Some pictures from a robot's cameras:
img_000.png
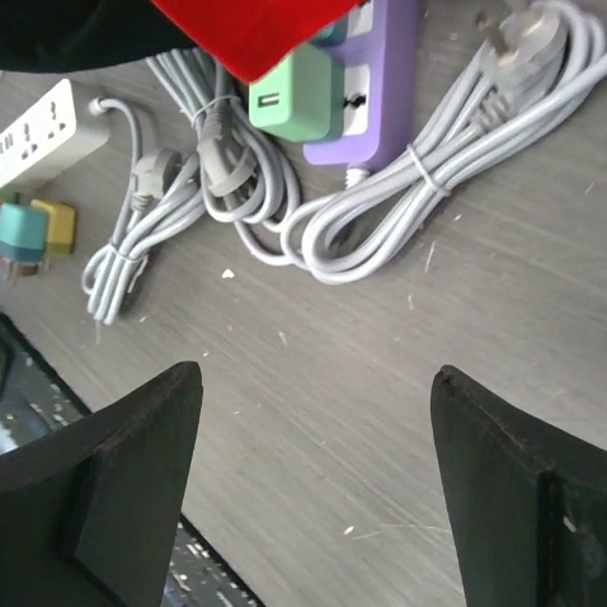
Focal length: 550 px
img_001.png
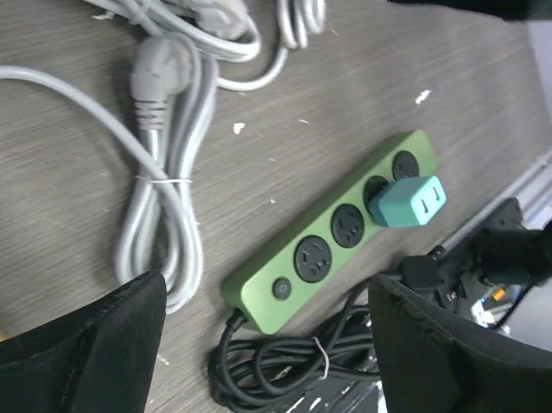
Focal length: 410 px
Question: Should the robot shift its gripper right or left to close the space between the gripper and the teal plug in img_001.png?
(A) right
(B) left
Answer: A

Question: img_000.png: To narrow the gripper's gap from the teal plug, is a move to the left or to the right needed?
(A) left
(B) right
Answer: A

